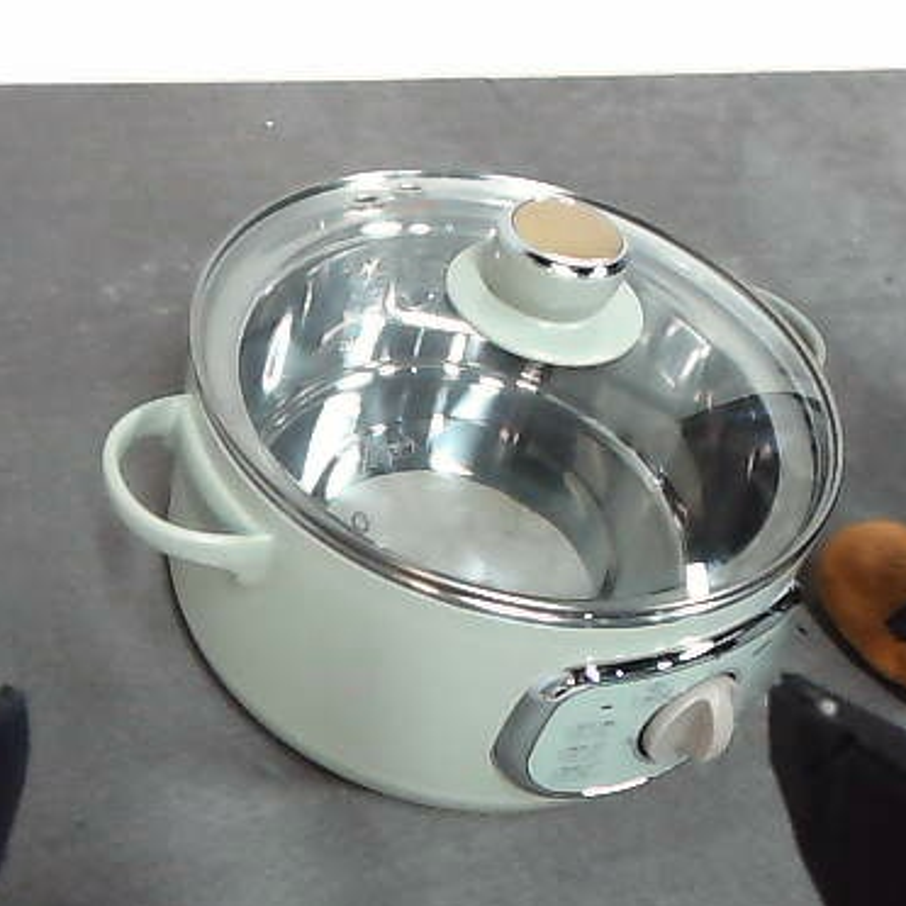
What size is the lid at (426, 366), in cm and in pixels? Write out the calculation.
True size ≈ 23.3 cm
Opposite edges: (199, 283), (826, 514)
Size in the image = √((826 - 199)² + (514 - 283)²) = 668 px
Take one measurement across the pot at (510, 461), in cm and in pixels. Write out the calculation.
True size ≈ 23.3 cm
Opposite edges: (190, 326), (775, 660)
Size in the image = √((775 - 190)² + (660 - 326)²) = 674 px
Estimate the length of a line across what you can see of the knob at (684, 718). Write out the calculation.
True size ≈ 2.6 cm
Opposite edges: (653, 718), (731, 718)
Size in the image = 731 - 653 = 78 px
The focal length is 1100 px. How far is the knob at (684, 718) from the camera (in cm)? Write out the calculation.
Distance from the camera = focal length · true size / size in the image = 1100 · 2.6 / 78 = 36.7 cm
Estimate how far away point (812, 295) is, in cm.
72.6
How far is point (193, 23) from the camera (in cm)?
75.2
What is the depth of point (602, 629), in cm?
32.8
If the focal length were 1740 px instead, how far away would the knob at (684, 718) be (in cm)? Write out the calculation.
Distance from the camera = focal length · true size / size in the image = 1740 · 2.6 / 78 = 58.0 cm
